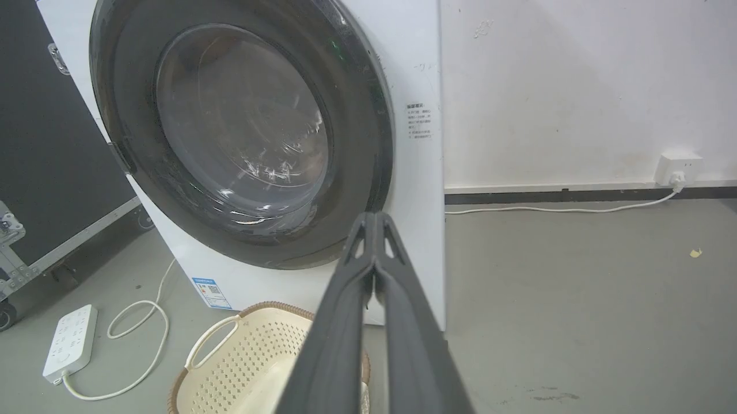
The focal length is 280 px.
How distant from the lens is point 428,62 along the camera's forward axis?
1.084 ft

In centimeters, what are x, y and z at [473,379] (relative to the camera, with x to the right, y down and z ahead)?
(20.3, 33.5, 53.2)

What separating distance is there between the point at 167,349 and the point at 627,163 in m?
1.40

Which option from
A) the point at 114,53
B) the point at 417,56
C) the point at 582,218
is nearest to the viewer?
the point at 417,56

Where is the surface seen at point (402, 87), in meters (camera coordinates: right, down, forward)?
(0.045, -0.148, 0.352)

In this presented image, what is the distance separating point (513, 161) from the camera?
0.91 m

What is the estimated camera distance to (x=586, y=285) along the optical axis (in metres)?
0.66

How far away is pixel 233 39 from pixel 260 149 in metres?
0.18

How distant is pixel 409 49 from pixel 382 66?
3.6cm

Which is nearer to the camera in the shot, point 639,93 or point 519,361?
point 519,361

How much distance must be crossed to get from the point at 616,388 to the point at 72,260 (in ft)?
5.41

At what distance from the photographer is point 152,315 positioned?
2.633ft

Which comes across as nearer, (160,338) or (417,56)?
(417,56)

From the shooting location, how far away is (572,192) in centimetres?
90.3

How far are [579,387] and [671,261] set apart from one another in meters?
0.46

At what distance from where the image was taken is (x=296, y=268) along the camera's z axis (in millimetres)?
516

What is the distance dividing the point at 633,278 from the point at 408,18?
78.3 centimetres

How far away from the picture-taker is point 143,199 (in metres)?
0.57

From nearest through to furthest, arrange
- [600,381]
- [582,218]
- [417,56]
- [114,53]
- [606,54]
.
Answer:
[417,56] < [114,53] < [600,381] < [606,54] < [582,218]

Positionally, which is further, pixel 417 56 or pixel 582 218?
pixel 582 218

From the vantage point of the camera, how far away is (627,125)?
78.7 cm

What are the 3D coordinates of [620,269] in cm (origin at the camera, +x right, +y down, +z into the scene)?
(63.2, 16.1, 67.8)

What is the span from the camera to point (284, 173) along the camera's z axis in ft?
1.70
